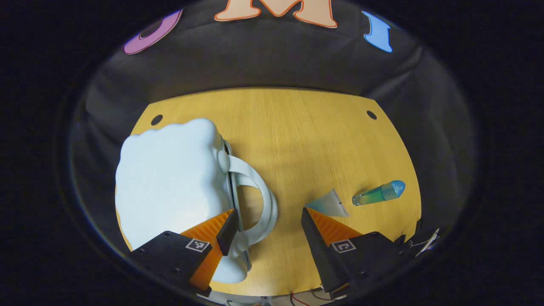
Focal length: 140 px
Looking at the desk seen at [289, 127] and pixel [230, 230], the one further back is the desk seen at [289, 127].
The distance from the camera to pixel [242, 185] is 27.1 cm.
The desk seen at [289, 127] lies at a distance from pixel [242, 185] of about 21.9 cm.
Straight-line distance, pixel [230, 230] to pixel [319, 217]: 8.8 cm.
